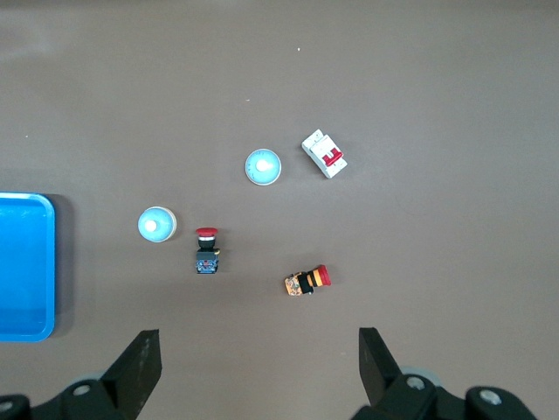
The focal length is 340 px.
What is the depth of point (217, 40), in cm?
60.0
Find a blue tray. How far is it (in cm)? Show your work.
Pixel: (26, 213)
Opposite edges: (27, 193), (27, 341)
Apparent span = 341 - 193 = 148 px
Actual span: about 26.0 cm
Distance = focal length * actual span / apparent span = 340 * 26.0 / 148 = 59.7 cm
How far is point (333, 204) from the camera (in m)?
0.614
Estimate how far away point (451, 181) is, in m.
0.612
